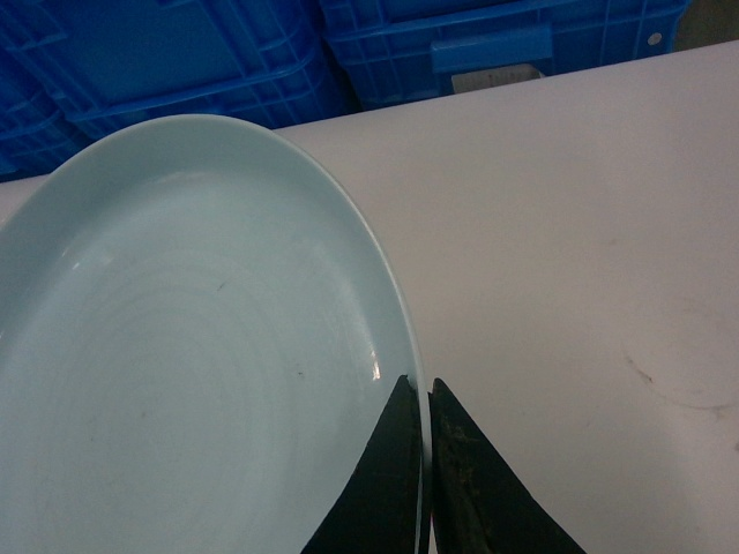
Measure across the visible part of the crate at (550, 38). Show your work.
Real span ≈ 29.2 cm
Edge pixels: (345, 69), (678, 20)
Span in pixels = sqrt((678 - 345)^2 + (69 - 20)^2) = 337 px
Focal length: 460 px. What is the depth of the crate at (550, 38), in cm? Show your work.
Distance from the camera = focal length * real span / span in pixels = 460 * 29.2 / 337 = 39.9 cm
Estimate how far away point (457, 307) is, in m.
0.30
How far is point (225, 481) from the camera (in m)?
0.12
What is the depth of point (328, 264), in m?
0.12
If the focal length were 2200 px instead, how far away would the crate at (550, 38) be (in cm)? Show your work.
Distance from the camera = focal length * real span / span in pixels = 2200 * 29.2 / 337 = 190.6 cm
